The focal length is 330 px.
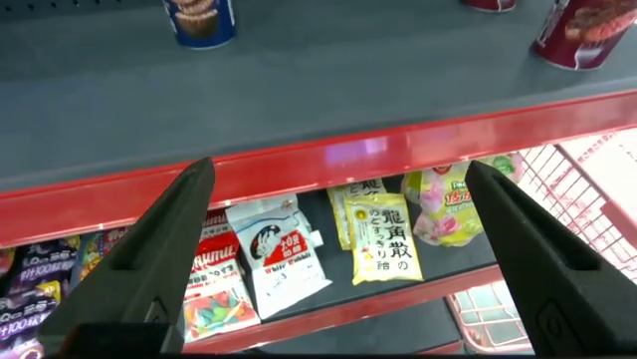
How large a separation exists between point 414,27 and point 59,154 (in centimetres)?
37.0

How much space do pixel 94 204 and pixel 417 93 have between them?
27.4 cm

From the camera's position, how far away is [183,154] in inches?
9.56

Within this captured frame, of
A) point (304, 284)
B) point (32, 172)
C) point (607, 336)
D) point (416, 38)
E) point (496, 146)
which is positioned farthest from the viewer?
point (304, 284)

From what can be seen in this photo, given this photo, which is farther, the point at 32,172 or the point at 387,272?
the point at 387,272

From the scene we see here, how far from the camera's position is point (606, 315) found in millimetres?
68

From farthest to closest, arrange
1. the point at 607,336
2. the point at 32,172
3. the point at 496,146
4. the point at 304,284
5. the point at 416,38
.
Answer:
the point at 304,284 → the point at 416,38 → the point at 496,146 → the point at 32,172 → the point at 607,336

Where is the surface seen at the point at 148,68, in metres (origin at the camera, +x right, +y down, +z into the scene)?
(-0.171, -0.118, 0.327)

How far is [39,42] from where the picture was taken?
0.371 metres

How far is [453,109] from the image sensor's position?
0.896 ft

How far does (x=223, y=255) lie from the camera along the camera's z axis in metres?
0.589

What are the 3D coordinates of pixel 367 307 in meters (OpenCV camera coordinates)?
(0.091, 0.227, 0.609)

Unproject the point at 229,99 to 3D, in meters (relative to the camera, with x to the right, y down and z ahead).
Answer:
(-0.079, -0.076, 0.286)

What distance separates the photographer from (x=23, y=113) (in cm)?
28.2

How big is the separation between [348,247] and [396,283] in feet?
0.364

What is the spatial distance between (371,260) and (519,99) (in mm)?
404

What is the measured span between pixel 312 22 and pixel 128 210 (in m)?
0.287

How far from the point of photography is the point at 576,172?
1.724 ft

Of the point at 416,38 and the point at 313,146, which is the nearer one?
the point at 313,146

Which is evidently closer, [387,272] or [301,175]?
[301,175]

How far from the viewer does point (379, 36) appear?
361 mm

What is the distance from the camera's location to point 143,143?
25.2 cm

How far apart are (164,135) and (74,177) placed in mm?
68
